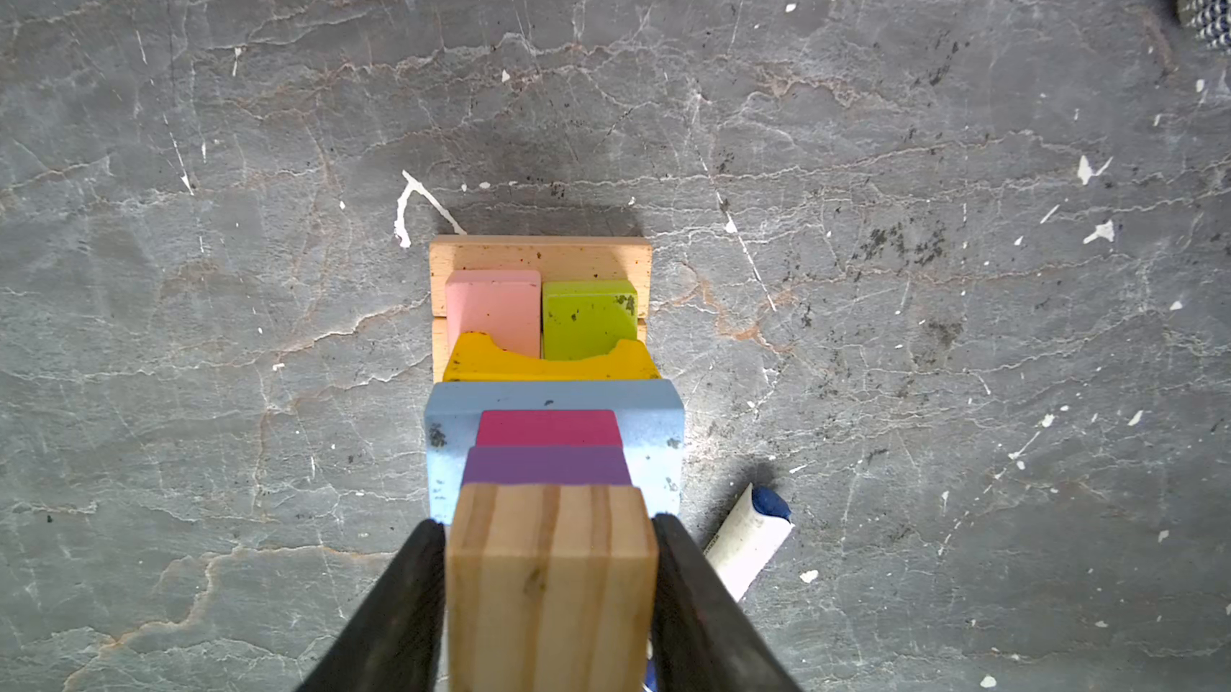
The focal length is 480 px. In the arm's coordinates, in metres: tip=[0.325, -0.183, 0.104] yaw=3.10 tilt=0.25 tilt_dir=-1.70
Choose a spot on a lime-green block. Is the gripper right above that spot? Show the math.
Lime-green block: pixel (588, 308)
Where the gripper would land: (542, 555)
Error right in the picture ≈ 0.016 m
Error up in the picture ≈ 0.029 m
Picture right, in the arm's axes = (cos(yaw), sin(yaw)) = (cos(3.10), sin(3.10)) = (-0.999, 0.042)
Picture up, in the arm's axes = (-sin(yaw), cos(yaw)) = (-0.042, -0.999)
Move = error right × picture right + error up × picture up = 0.016 × (-0.999, 0.042) + 0.029 × (-0.042, -0.999) = (-0.017, -0.028) m
Goal = tip + move = (0.325, -0.183) + (-0.017, -0.028) = (0.308, -0.211) m
Distance to move = √((-0.017)² + (-0.028)²) = 0.033 m
Lined up (within 0.02 m)? 0.033 ≥ 0.02, so no
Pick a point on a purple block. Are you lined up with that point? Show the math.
Purple block: pixel (497, 465)
Where the gripper would land: (542, 555)
Error right in the picture ≈ -0.008 m
Error up in the picture ≈ 0.022 m
Picture right, in the arm's axes = (cos(yaw), sin(yaw)) = (cos(3.10), sin(3.10)) = (-0.999, 0.042)
Picture up, in the arm's axes = (-sin(yaw), cos(yaw)) = (-0.042, -0.999)
Move = error right × picture right + error up × picture up = -0.008 × (-0.999, 0.042) + 0.022 × (-0.042, -0.999) = (0.007, -0.022) m
Goal = tip + move = (0.325, -0.183) + (0.007, -0.022) = (0.332, -0.205) m
Distance to move = √(0.007² + (-0.022)²) = 0.023 m
Lined up (within 0.02 m)? 0.023 ≥ 0.02, so no
